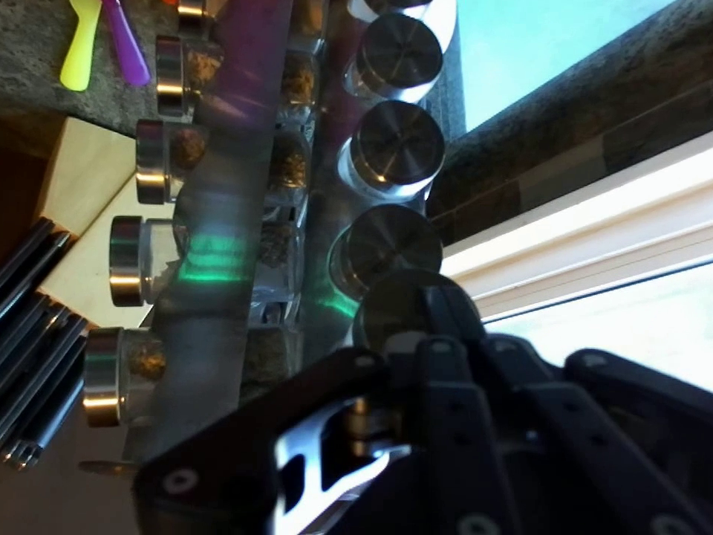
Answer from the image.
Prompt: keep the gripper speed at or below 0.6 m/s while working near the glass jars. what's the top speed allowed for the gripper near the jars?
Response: 0.6 m/s

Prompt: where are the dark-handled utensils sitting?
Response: they're in the light wooden block, to the left of the jar rack.

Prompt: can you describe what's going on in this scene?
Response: a black gripper is reaching into a metal rack full of small glass jars with silver lids. there's a wooden block with dark-handled utensils on the left and a bright window on the right. a yellow-green and a purple handle are lying near the top left.

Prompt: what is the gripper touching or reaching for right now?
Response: a round metal jar lid

Prompt: Please report the distance between the lens and the lid at x=391, y=314. Report lengths in centimetres.
Response: 17 centimeters from the camera.

Prompt: Tell me: the spot at pixel x=194, y=501 or the spot at pixel x=44, y=399, which is nearer the camera?
Response: The nearer one is the spot at pixel x=194, y=501.

